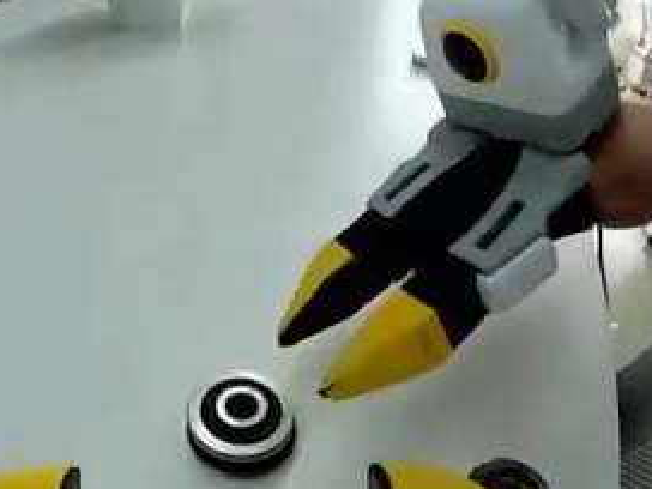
Range to the spot at pixel (135, 113)? Reply in plain English.
The spot at pixel (135, 113) sits about 443 millimeters away.

Is the spot at pixel (583, 367) further back in the scene than the spot at pixel (44, 106)? Yes or no?
No

Please tell me the depth of the spot at pixel (334, 65) as seen from the camera. Reply in plain English.
That's 619 millimeters.

I'd like the distance from the camera to the spot at pixel (581, 420). Reply in plain English.
I'd say 225 millimeters.

